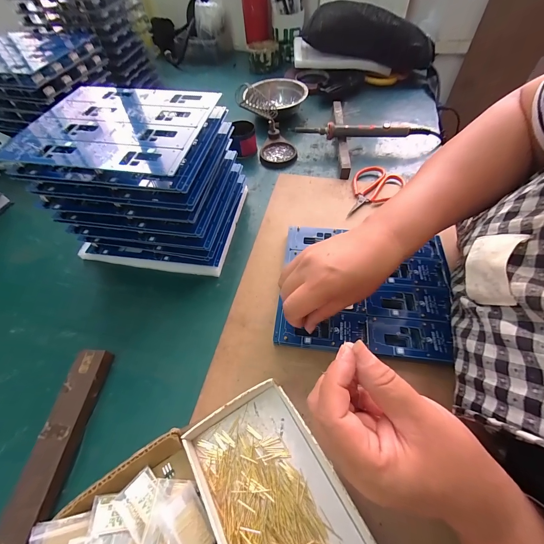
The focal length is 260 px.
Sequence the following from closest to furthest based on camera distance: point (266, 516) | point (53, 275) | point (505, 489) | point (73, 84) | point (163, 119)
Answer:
point (505, 489) → point (266, 516) → point (163, 119) → point (53, 275) → point (73, 84)

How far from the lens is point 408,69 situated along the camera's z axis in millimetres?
571

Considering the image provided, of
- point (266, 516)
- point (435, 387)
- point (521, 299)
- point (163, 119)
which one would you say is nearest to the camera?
point (521, 299)

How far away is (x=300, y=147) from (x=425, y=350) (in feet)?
1.304

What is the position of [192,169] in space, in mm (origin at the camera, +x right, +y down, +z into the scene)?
(-84, -107, 275)

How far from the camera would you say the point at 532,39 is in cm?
58.0

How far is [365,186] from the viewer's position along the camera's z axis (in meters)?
0.414

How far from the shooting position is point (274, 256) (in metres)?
0.355

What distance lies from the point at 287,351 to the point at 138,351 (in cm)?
16.7

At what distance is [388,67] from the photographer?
0.575 m

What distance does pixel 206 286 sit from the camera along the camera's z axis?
335mm

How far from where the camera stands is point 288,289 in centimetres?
24.7

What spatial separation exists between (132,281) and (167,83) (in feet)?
2.026

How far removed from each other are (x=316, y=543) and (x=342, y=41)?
2.584 ft

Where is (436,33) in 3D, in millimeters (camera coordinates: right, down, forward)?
(384, -556, 614)

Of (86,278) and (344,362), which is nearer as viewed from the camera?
(344,362)

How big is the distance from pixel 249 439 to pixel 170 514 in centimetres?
7.5

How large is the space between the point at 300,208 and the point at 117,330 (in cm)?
29.8

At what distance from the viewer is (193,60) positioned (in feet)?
2.416

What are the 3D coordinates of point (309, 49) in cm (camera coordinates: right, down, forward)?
(8.4, -49.7, 58.6)

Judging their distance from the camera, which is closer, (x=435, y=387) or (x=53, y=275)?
(x=435, y=387)

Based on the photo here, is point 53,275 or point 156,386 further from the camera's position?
point 53,275

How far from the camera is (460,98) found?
2.361 ft
